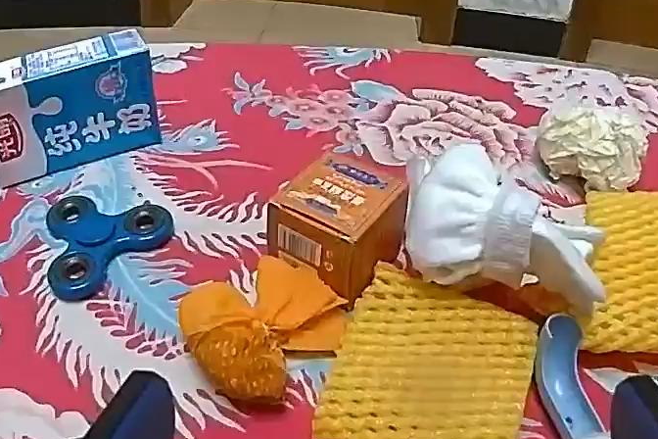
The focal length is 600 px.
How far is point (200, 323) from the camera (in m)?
0.219
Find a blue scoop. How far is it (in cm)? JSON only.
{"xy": [571, 397], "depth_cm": 22.7}
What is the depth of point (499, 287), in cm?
25.5
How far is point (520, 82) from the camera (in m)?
0.457
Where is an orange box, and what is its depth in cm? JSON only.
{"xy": [333, 219], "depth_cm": 24.4}
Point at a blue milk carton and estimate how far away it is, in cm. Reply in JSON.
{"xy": [70, 106], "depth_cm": 30.2}
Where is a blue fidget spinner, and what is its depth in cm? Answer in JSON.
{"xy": [109, 242], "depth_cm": 27.0}
